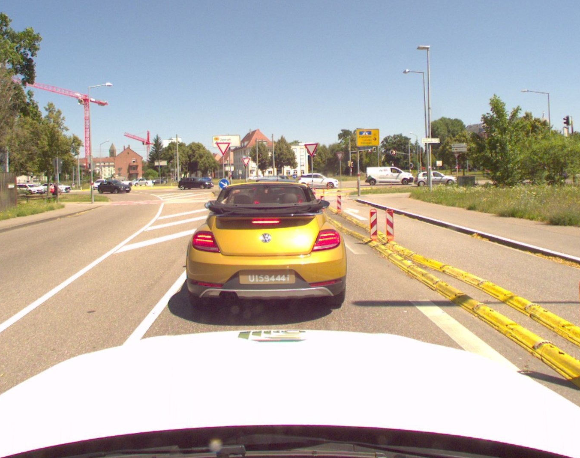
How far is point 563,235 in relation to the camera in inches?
362

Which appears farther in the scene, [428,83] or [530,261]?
[428,83]

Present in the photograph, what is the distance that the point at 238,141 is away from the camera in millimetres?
26848

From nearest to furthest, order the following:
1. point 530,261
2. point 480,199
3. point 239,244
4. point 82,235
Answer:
point 239,244, point 530,261, point 82,235, point 480,199

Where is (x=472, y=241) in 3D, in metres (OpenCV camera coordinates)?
(4.02, 0.21, 9.61)

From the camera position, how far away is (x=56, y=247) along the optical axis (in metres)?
9.82

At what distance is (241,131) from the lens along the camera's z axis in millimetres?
26917

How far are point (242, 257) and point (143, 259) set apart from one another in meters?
4.30

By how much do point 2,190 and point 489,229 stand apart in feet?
64.5

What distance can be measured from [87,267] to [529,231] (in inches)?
372

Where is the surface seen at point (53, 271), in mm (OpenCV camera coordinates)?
(-4051, 692, 7018)

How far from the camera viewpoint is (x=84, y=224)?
1506 centimetres

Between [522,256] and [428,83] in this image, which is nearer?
[522,256]

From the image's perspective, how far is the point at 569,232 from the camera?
31.3 ft

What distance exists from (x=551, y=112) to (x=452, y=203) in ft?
130

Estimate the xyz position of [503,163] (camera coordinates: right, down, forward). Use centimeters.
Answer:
(1269, -398, 2537)

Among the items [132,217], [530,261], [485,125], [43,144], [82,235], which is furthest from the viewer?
[43,144]

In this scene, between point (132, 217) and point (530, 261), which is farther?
point (132, 217)

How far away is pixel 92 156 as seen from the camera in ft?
94.7

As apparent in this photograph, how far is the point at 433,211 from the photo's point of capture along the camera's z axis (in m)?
15.1

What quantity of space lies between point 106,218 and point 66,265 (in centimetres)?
1060

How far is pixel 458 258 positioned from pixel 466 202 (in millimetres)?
9386

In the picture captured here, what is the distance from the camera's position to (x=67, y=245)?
10127 mm
